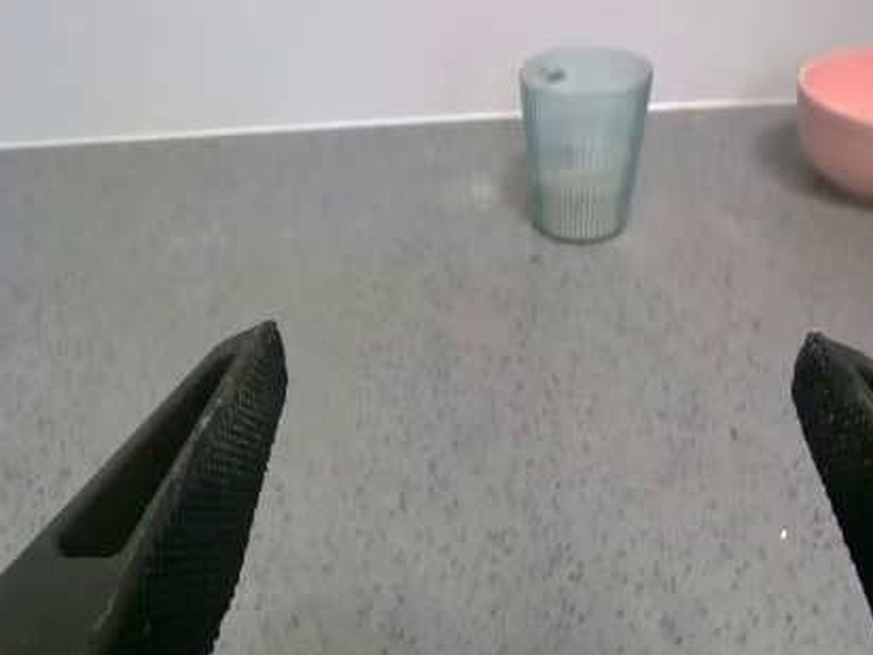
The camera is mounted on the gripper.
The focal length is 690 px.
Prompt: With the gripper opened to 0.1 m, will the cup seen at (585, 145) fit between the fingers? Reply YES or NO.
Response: YES

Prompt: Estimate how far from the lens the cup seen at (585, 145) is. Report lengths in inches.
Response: about 16.9 in

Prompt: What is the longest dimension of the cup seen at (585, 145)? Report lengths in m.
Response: about 0.135 m

